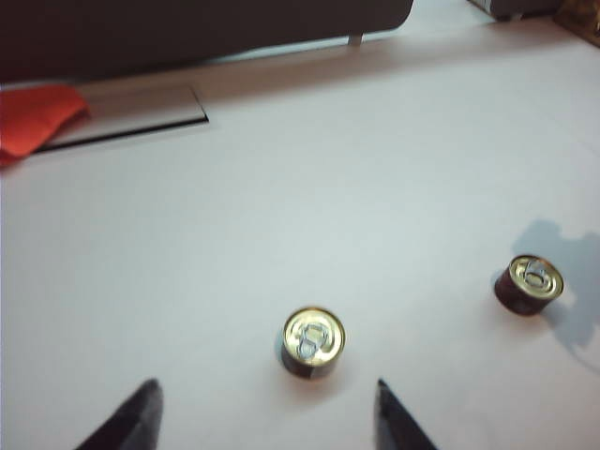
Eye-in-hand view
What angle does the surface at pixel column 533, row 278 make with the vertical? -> approx. 90°
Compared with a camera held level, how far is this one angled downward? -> approx. 50°
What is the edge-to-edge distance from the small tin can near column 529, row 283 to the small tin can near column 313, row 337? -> approx. 0.19 m
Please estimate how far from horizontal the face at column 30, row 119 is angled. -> approx. 10°
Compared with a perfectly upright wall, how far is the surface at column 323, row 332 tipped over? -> approx. 76°
